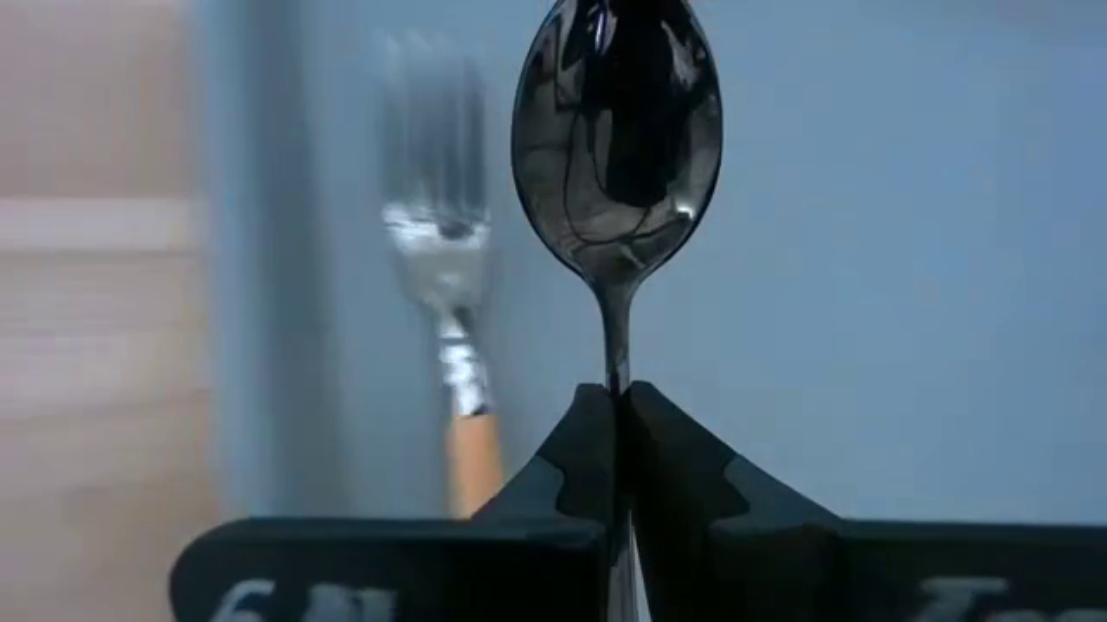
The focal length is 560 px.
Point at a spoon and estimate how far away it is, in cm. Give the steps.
Pixel: (616, 121)
Edge pixels: (521, 202), (708, 202)
Apparent span = 708 - 521 = 187 px
True span ≈ 3.5 cm
Depth = focal length * true span / apparent span = 560 * 3.5 / 187 = 10.5 cm
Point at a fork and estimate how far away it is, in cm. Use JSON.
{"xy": [436, 215], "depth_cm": 15.0}
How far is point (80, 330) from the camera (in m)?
0.12
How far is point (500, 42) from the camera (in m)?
0.16
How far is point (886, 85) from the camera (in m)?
0.22
